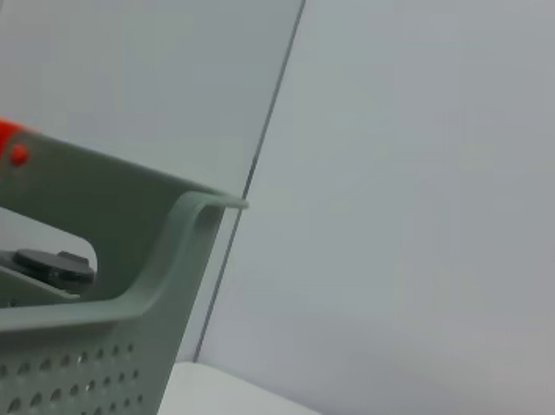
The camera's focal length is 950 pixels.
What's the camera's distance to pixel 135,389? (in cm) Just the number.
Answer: 31.6
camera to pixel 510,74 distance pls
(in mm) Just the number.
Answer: 837
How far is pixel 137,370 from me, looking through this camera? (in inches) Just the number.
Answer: 12.3
